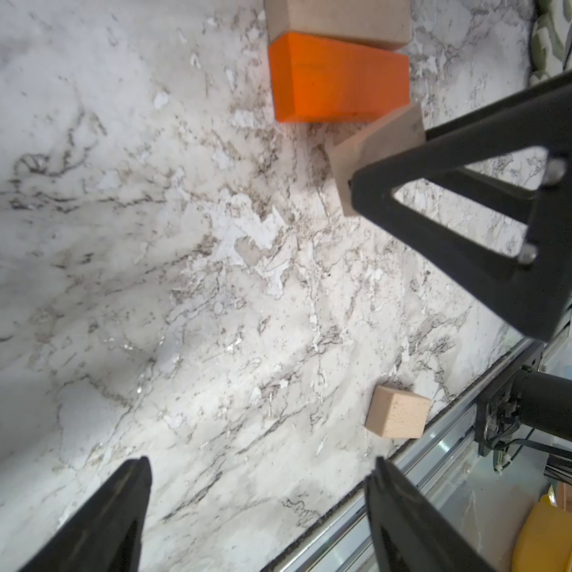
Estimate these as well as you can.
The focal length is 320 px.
Would the jaws have to travel up or down in the wrist-cam image to be aimed directly at the big tan block at pixel column 372, row 22? up
Robot self-check: advance 200 mm in gripper direction; still short of the big tan block at pixel column 372, row 22? (yes/no) no
Approach-axis distance from fingertips to the orange bar, please. Use mm. Leave out the unit. 109
left/right + up/down from the gripper axis to the orange bar
Use mm. 38 right / 102 up
